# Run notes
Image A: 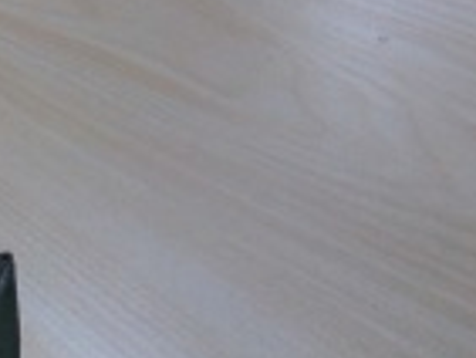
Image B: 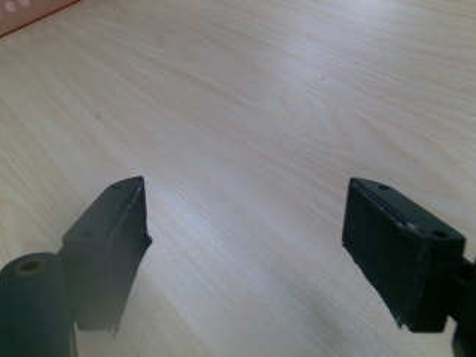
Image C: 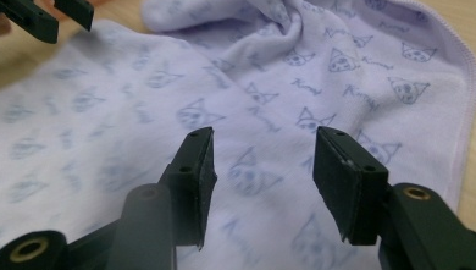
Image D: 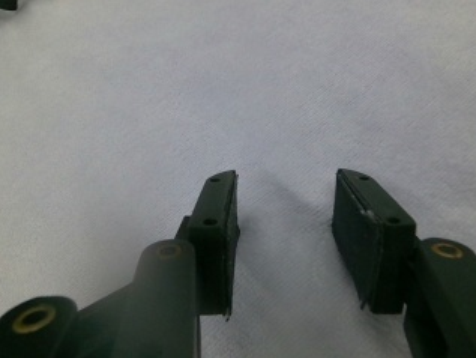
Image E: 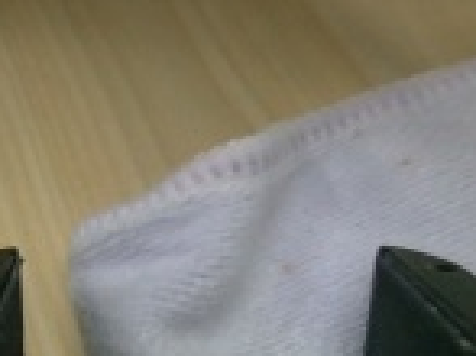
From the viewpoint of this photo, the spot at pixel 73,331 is 13 cm away.
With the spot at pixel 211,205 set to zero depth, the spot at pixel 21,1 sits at 7 cm.
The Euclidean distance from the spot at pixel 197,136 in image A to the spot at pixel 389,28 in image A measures 8 cm.
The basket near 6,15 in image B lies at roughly 32 cm from the camera.
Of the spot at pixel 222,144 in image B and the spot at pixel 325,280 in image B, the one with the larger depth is the spot at pixel 222,144 in image B.
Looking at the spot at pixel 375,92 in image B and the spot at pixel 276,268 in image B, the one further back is the spot at pixel 375,92 in image B.
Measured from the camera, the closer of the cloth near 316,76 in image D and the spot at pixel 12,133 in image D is the cloth near 316,76 in image D.
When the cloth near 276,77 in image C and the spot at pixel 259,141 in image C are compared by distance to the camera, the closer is the spot at pixel 259,141 in image C.
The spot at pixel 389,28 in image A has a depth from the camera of 25 cm.
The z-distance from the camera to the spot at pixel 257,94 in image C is 23 cm.
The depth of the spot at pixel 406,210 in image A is 19 cm.
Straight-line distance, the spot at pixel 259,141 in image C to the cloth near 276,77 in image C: 7 cm.
